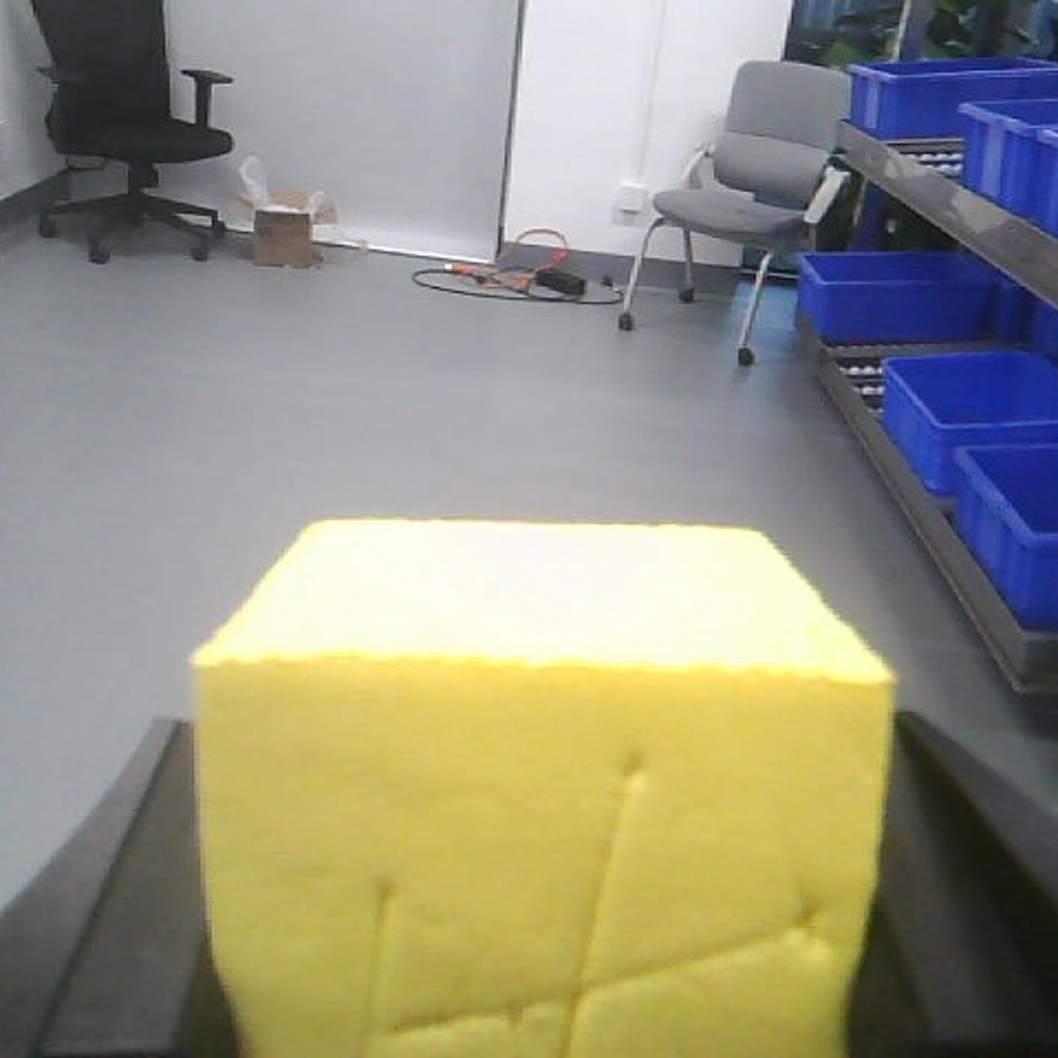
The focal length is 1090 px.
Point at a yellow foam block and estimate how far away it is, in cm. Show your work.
Position in the image: (536, 796)
Opposite edges: (197, 787), (884, 787)
Span in pixels = 884 - 197 = 687 px
True span: about 5.0 cm
Distance from the camera = focal length * true span / span in pixels = 1090 * 5.0 / 687 = 7.9 cm
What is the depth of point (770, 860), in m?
0.082
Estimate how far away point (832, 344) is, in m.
2.865
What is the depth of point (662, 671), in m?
0.077
